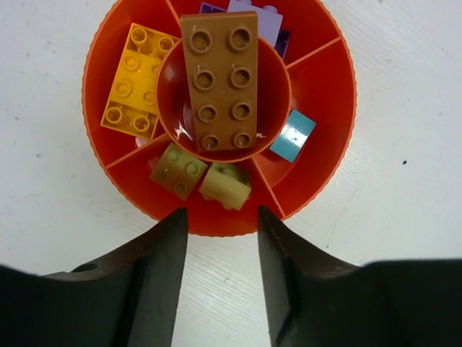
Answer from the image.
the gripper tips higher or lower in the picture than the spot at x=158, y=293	higher
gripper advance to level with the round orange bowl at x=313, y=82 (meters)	0.089
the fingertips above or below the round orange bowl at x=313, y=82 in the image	below
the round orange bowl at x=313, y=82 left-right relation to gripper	right
